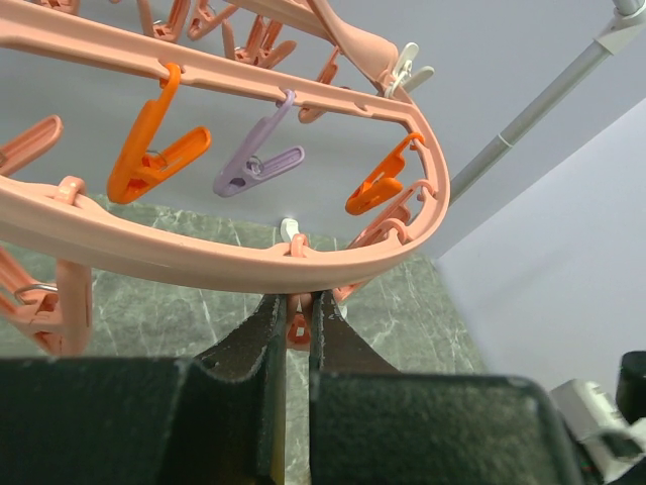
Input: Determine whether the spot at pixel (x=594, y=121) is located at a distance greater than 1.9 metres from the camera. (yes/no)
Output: No
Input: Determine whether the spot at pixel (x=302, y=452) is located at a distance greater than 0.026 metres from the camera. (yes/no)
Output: Yes
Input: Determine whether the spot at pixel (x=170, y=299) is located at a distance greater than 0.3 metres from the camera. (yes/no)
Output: Yes
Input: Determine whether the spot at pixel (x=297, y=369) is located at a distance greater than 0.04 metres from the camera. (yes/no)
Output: Yes
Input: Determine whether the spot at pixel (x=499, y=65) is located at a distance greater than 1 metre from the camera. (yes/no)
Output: No
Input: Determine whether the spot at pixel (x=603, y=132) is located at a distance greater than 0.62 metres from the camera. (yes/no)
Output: Yes
